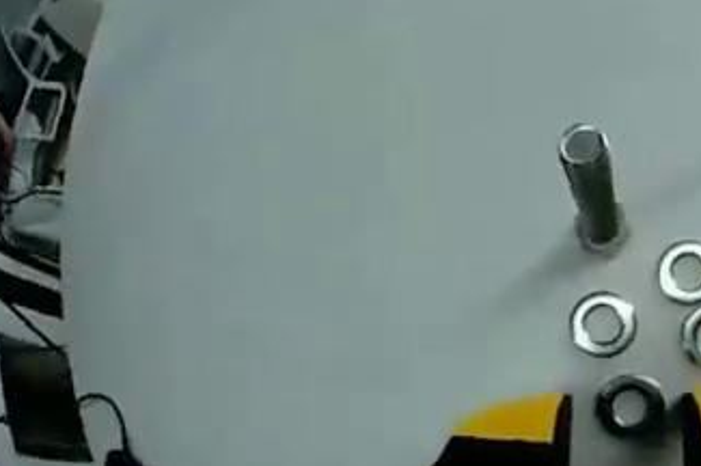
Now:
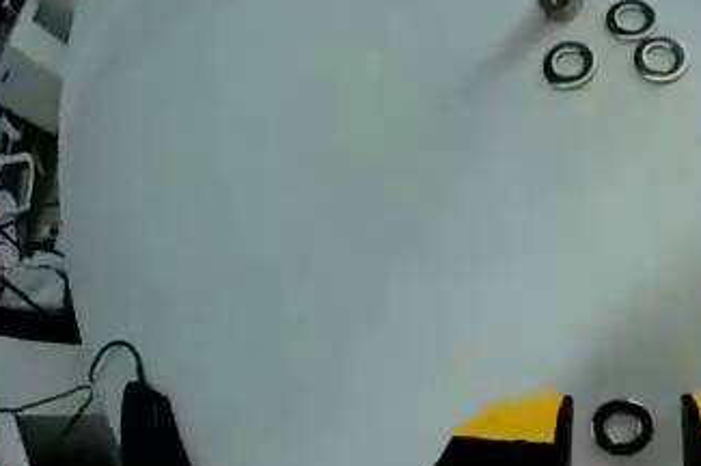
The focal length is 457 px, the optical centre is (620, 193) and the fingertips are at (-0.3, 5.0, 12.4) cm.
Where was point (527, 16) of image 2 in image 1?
[562, 242]
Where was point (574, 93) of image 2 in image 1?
[605, 362]
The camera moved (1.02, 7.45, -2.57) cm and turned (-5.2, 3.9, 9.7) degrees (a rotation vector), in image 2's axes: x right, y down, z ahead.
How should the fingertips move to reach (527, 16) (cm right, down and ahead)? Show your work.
Match in image 1: (562, 242)
Lens distortion: small
With the camera's turn undone = (562, 242) rotated by (5.2, -3.9, -9.7) degrees = (536, 213)
Disparity in y = 213 - 16 = 197 px
Pixels from centre = 213 - 193 = 20 px
Depth = (focal length * move down - pixels from centre * move ahead) / disparity = (457 * 7.45 - 20 * (-2.57)) / 197 = (3404.65 - (-51.4)) / 197 = 3456.05 / 197 = 17.5 cm
Right of the camera ~ -3.8 cm
Down from the camera ~ -7.3 cm
Offset = (right, down, depth) - fingertips = (-3.8, -7.3, 17.5) - (-0.3, 5.0, 12.4) = (-3.5, -12.3, 5.1) cm
Between the fingers? no
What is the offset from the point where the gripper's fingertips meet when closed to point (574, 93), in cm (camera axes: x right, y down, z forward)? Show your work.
Match in image 1: (605, 362)
Lens distortion: small
With the camera's turn undone = (605, 362) rotated by (5.2, -3.9, -9.7) degrees = (599, 319)
Disparity in y = 319 - 93 = 226 px
Pixels from centre = 319 - 193 = 126 px
Depth = (focal length * move down - pixels from centre * move ahead) / disparity = (457 * 7.45 - 126 * (-2.57)) / 226 = (3404.65 - (-323.82)) / 226 = 3728.47 / 226 = 16.5 cm
Right of the camera = (x - centre x) * depth / focal length = (574 - 620) * 16.5 / 457 = -1.7 cm
Down from the camera = (y - centre y) * depth / focal length = (93 - 193) * 16.5 / 457 = -3.6 cm
Offset = (right, down, depth) - fingertips = (-1.7, -3.6, 16.5) - (-0.3, 5.0, 12.4) = (-1.4, -8.6, 4.1) cm
Between the fingers? no
